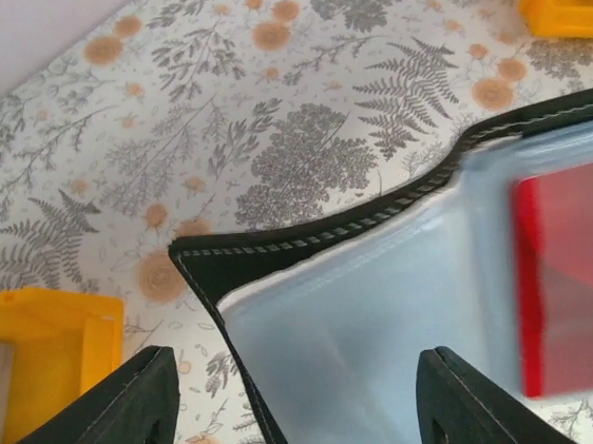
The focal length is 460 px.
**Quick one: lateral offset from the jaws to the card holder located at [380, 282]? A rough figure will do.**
right 2 cm

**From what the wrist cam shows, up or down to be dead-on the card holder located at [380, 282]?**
up

